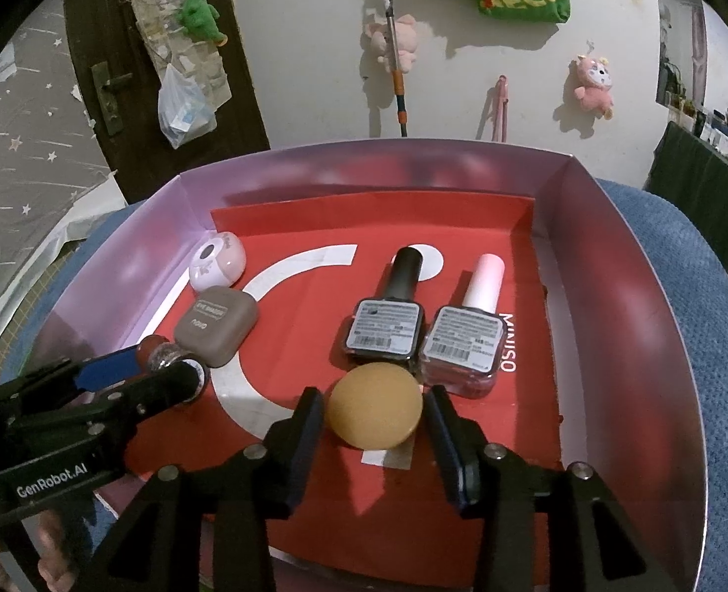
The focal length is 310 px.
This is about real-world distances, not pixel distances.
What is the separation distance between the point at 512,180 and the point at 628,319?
117 millimetres

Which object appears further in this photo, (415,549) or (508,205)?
(508,205)

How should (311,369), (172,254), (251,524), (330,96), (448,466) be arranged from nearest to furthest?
(251,524), (448,466), (311,369), (172,254), (330,96)

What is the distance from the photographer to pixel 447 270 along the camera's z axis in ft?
0.585

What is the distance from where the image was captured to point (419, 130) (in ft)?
3.707

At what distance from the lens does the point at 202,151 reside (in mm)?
940

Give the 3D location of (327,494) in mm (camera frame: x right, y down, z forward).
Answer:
(-16, 81, 105)

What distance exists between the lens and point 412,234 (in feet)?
0.669

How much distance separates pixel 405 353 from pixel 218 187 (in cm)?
21.3

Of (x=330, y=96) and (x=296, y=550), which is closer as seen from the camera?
(x=296, y=550)

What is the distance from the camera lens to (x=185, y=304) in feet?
0.666

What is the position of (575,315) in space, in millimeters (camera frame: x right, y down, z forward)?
(113, 8, 134)

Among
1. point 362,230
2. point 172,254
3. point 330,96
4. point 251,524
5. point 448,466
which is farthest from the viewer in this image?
point 330,96

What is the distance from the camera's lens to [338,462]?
11.5 centimetres

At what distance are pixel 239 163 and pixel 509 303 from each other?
0.707 ft

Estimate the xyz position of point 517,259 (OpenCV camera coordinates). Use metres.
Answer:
(0.095, -0.024, 0.172)

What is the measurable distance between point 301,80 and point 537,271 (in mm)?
1347

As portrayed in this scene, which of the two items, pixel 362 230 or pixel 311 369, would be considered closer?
pixel 311 369

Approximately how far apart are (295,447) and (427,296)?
11.5 centimetres

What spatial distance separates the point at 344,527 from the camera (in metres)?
0.094

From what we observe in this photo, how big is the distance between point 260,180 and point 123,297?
146mm

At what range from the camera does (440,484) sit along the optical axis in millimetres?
101

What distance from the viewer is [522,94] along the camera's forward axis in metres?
0.862
